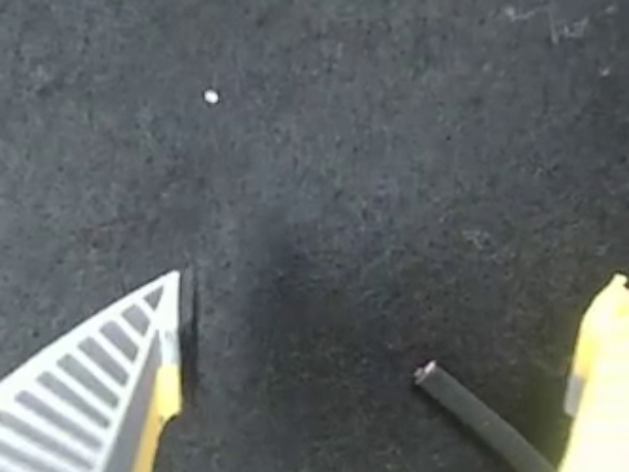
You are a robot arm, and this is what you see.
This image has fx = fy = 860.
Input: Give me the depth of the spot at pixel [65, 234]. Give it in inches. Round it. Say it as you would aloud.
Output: six inches
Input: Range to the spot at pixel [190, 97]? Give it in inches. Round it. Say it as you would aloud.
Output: six inches
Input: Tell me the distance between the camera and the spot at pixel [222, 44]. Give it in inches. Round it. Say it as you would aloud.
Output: five inches
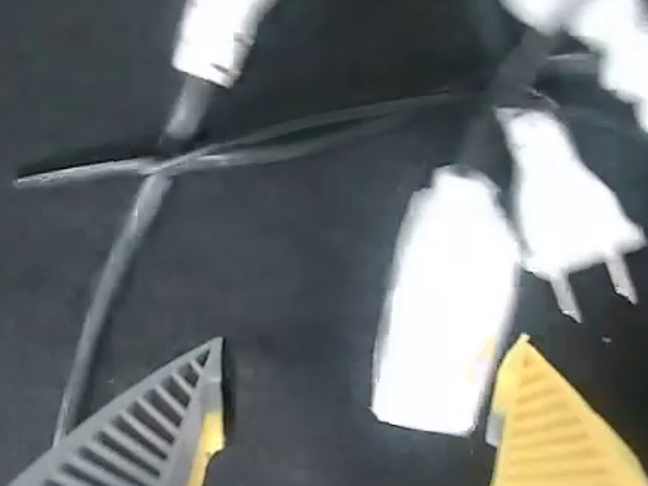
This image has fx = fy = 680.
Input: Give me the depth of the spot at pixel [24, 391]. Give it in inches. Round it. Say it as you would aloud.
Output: seven inches
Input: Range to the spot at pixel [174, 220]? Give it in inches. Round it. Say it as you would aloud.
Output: six inches
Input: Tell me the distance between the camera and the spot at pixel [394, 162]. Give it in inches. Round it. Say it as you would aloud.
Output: six inches
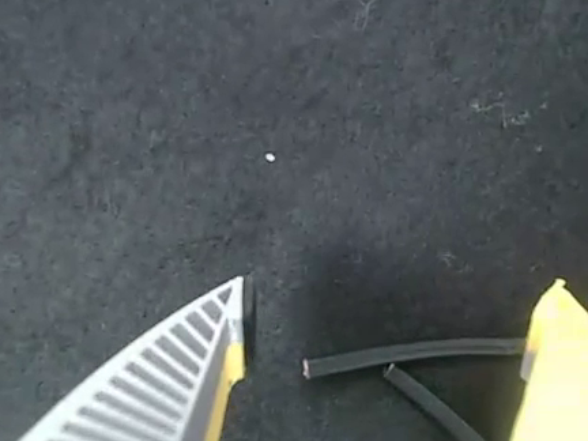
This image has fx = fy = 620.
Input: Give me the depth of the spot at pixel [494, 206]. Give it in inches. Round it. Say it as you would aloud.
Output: six inches
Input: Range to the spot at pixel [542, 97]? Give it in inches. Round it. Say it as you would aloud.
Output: six inches
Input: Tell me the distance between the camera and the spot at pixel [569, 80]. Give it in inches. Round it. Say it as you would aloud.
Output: six inches
